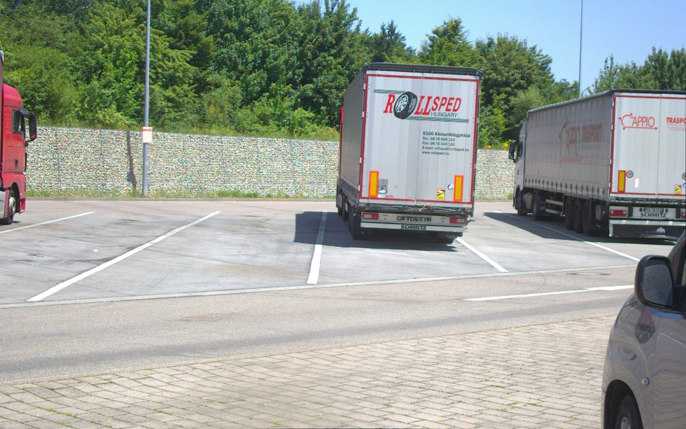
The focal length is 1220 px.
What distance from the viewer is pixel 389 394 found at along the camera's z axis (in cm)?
826

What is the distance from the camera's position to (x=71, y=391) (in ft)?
26.2

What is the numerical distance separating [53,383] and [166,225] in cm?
2363

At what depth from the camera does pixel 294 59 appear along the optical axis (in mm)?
57806

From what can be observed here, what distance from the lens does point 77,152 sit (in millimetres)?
46392

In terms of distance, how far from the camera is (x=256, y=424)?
7187 mm

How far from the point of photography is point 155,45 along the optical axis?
51614 mm

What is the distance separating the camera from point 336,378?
8.87 m

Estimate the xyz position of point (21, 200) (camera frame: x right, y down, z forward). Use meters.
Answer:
(-7.72, -0.25, 29.62)

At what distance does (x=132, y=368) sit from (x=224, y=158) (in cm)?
4194

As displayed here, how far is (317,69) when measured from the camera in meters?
59.9

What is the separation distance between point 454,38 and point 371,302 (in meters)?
54.9

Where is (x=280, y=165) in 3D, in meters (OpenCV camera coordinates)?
(-2.64, -1.94, 53.52)

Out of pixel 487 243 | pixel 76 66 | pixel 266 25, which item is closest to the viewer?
pixel 487 243

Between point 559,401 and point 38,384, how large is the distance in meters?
3.71

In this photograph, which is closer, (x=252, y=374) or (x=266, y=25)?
(x=252, y=374)

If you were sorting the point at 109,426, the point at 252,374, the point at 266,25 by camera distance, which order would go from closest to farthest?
the point at 109,426 → the point at 252,374 → the point at 266,25

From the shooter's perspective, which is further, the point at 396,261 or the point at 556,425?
the point at 396,261

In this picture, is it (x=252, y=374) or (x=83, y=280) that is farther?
(x=83, y=280)

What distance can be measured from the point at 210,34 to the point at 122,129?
9558 millimetres

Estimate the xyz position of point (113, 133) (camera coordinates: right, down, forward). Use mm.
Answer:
(-8865, -2978, 47667)

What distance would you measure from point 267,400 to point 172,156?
4216 cm

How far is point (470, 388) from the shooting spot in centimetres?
866
